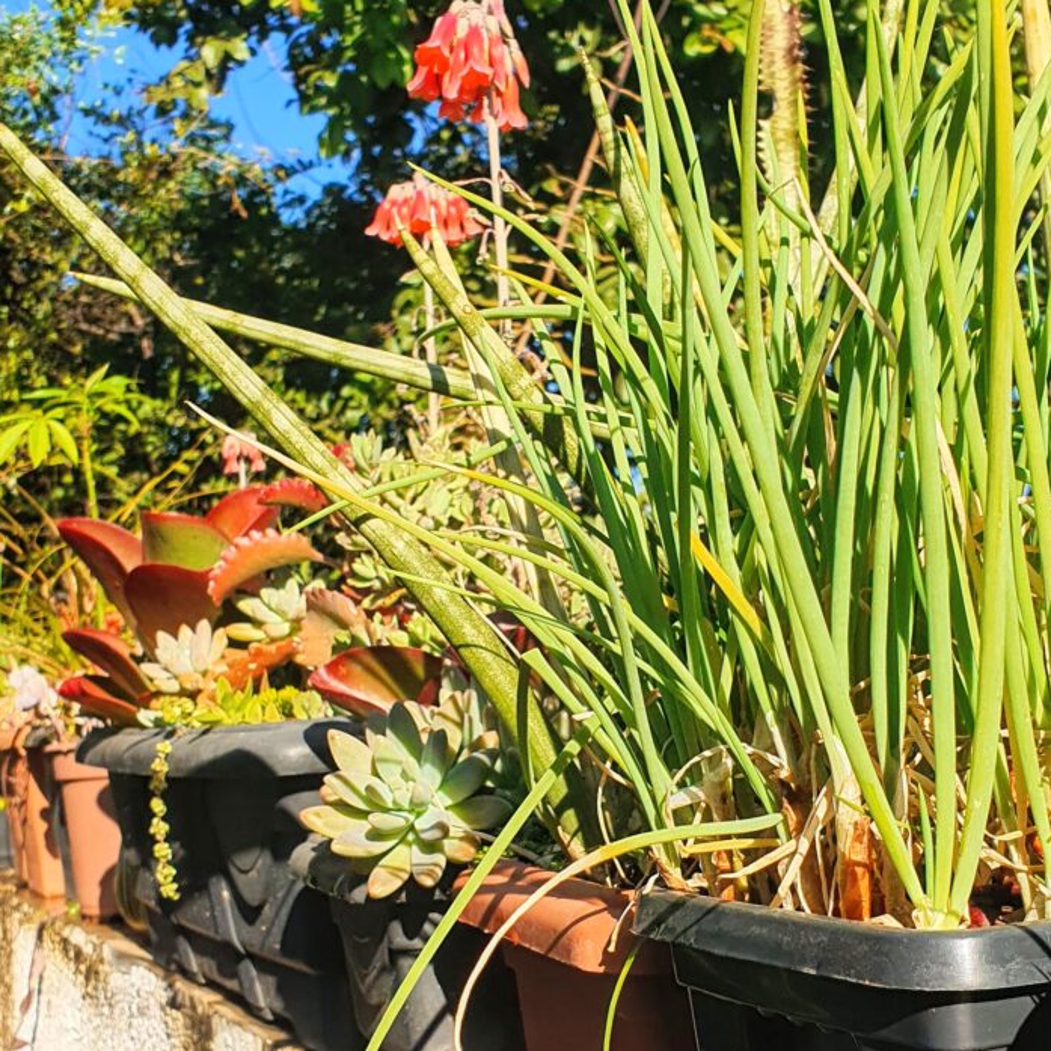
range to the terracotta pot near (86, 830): 6.6 feet.
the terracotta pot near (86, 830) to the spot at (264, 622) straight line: 1.3 feet.
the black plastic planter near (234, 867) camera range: 4.9 feet.
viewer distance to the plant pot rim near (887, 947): 2.7 feet.
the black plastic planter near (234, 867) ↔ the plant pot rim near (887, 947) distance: 2.4 feet.
